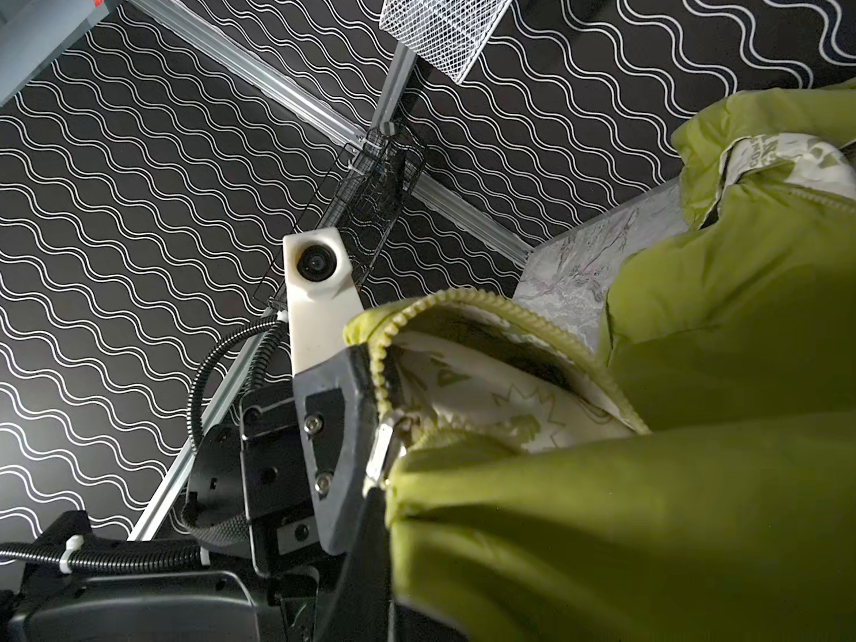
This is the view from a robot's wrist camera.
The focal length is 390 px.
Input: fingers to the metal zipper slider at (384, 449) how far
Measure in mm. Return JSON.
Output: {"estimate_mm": 16}
